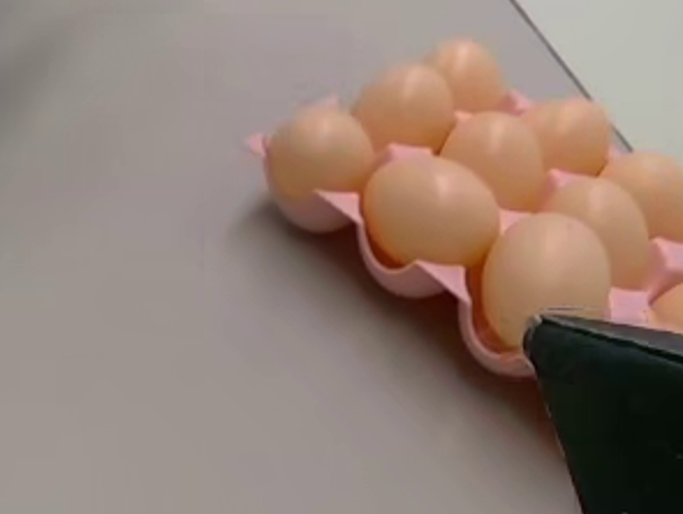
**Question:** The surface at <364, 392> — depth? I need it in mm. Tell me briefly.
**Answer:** Its depth is about 304 mm.

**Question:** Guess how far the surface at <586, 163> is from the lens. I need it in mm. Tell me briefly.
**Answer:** It's 380 mm away.

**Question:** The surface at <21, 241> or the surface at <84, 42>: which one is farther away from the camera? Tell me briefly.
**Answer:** The farther one is the surface at <84, 42>.

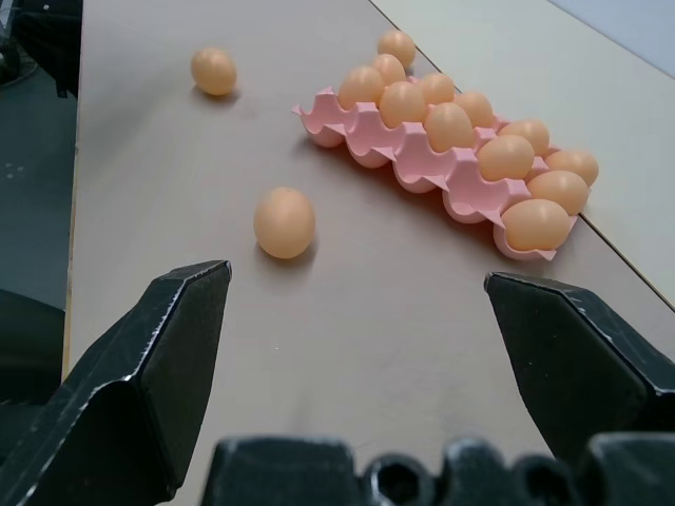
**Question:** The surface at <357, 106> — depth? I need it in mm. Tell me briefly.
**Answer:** Its depth is about 346 mm.

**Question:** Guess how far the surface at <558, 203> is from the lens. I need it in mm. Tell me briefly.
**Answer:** It's 294 mm away.

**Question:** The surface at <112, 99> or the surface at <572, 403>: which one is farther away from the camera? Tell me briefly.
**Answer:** The farther one is the surface at <112, 99>.

